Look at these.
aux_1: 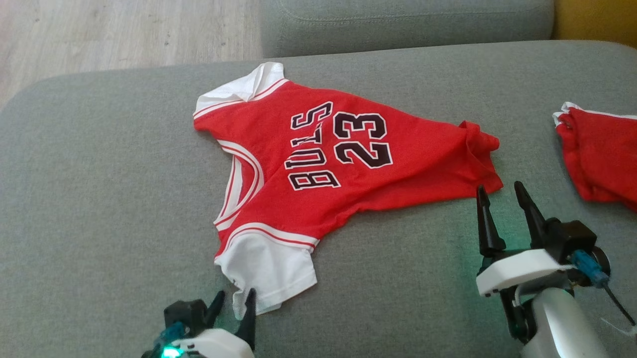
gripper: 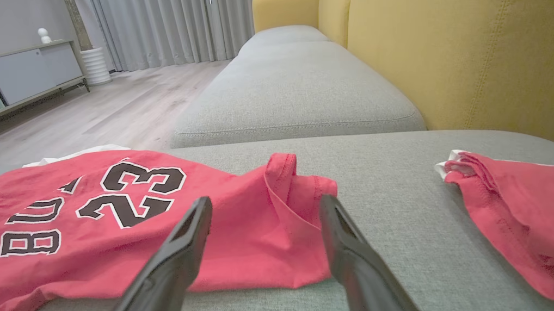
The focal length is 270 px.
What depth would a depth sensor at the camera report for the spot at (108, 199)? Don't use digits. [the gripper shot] Two hundred forty millimetres
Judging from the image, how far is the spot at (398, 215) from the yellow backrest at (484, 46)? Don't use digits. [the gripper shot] Three hundred ninety-nine millimetres
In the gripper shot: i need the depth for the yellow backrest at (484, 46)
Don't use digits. Four hundred fifty-eight millimetres
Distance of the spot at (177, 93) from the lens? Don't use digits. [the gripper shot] Two thousand two hundred thirty millimetres
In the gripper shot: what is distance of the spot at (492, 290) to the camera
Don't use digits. One hundred sixty-one millimetres
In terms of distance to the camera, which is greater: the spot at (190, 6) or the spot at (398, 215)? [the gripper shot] The spot at (190, 6)
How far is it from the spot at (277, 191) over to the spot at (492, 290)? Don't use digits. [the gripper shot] One hundred forty-eight millimetres
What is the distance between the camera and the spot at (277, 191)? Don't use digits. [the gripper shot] One hundred eighty-nine millimetres
